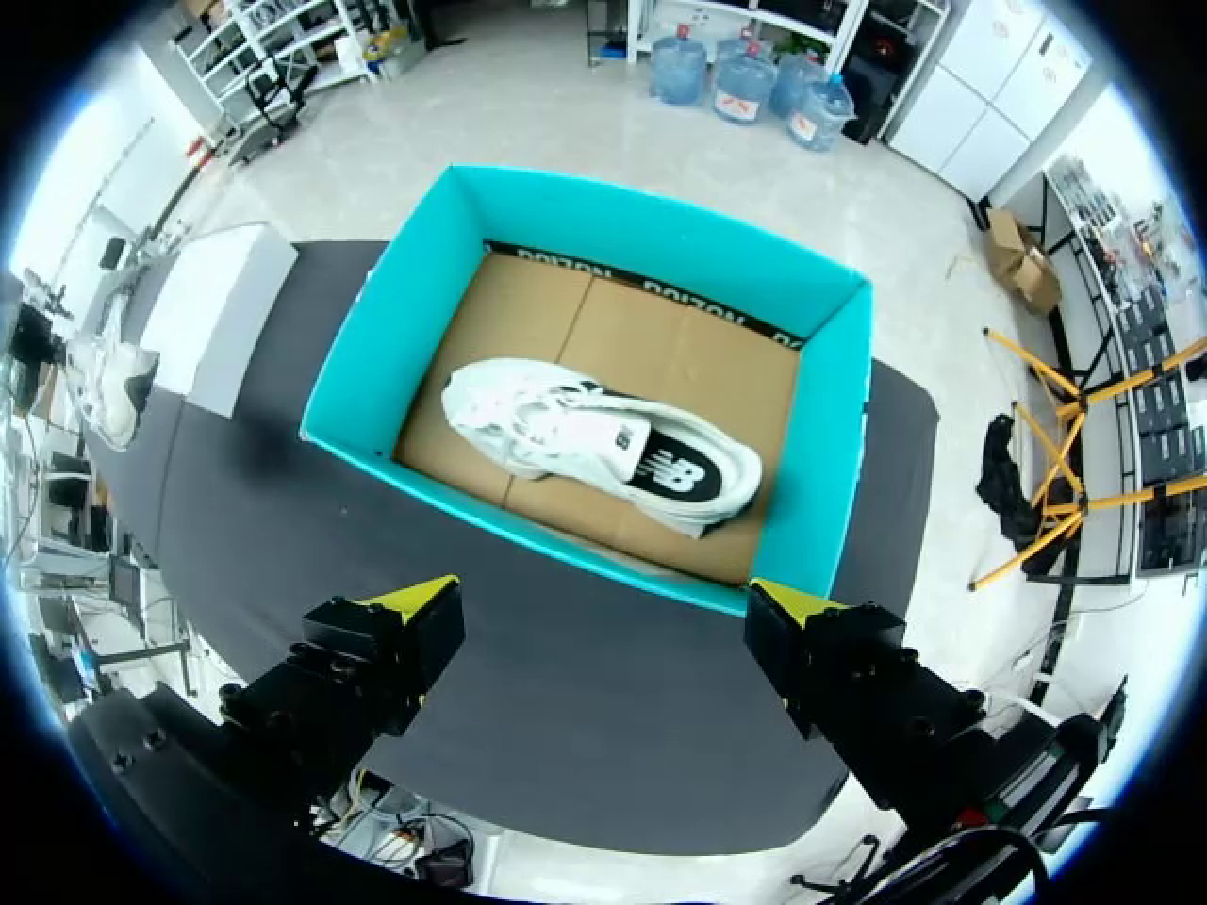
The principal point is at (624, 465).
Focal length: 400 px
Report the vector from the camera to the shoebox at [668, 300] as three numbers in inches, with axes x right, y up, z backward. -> [2.7, 6.3, -16.5]
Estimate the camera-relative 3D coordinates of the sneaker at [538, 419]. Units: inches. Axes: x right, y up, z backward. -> [-2.1, 0.8, -12.3]
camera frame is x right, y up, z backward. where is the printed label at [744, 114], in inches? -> [26.2, 63.7, -53.8]
